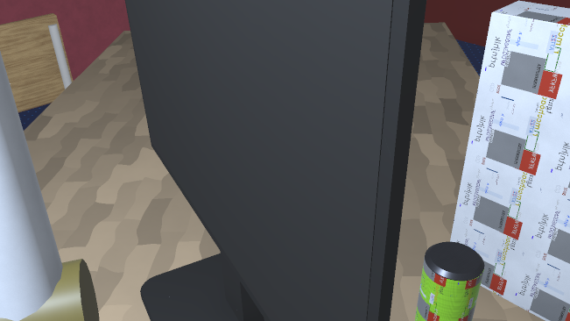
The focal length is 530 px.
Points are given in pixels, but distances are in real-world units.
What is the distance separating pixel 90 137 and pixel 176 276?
0.472 metres

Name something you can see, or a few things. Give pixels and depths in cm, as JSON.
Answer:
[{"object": "monitor", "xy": [278, 159], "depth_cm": 34.5}, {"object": "can", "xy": [446, 304], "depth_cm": 50.5}, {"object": "box", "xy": [558, 169], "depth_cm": 53.5}]

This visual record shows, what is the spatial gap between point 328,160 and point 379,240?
0.167ft

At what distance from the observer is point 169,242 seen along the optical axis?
2.430 feet

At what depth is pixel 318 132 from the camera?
287 millimetres

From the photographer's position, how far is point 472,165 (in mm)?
603

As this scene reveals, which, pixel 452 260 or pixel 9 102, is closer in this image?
pixel 9 102

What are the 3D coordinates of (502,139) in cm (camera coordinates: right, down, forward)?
(22.3, -2.2, 56.5)

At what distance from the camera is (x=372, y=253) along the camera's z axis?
0.887 feet

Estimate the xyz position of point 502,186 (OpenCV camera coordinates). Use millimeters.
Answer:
(232, 28, 586)

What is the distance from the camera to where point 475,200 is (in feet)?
2.025

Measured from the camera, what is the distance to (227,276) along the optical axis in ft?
1.956

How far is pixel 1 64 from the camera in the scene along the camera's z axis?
0.371m

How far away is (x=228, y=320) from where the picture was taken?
60.4cm

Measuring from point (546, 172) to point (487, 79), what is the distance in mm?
109

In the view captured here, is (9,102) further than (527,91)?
No

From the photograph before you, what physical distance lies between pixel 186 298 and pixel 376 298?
403mm
